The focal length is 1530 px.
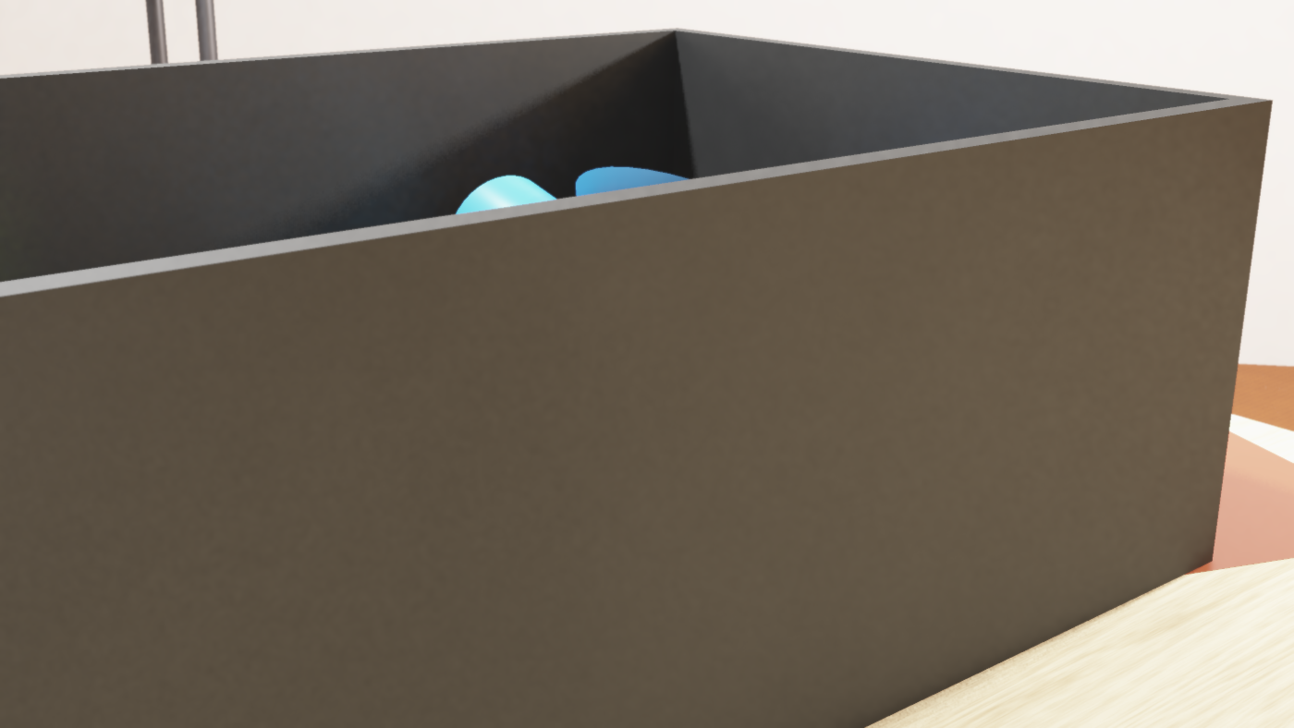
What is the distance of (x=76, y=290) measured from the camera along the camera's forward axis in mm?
352

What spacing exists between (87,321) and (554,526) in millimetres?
159

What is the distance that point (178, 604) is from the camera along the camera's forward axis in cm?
38.8

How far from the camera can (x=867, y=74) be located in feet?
2.723

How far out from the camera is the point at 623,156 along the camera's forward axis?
0.943 meters

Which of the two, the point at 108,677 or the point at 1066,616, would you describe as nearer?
the point at 108,677

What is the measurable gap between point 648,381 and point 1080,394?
0.773 ft

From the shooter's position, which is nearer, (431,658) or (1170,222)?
(431,658)

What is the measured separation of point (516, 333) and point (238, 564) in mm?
100

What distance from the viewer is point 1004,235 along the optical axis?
56.9 centimetres

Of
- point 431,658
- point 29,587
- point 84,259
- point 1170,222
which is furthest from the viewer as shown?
point 84,259

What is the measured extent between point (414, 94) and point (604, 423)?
42.5 cm

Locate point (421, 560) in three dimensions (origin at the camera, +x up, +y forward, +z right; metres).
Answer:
(-0.056, 0.434, -0.064)

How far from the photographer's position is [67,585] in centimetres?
36.8

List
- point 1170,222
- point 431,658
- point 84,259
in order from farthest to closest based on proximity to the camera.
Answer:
point 84,259, point 1170,222, point 431,658

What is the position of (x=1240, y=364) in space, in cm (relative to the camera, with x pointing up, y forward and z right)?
(-0.1, 403.4, 156.1)

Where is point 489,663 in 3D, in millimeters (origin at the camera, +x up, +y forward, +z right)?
(-90, 459, -47)

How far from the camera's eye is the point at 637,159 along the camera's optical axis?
3.119ft

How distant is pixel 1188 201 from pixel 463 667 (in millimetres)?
375

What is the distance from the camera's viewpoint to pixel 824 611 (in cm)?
55.5

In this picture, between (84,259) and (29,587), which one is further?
(84,259)

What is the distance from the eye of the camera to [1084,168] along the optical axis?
591mm

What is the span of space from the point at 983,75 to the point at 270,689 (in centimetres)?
50.5
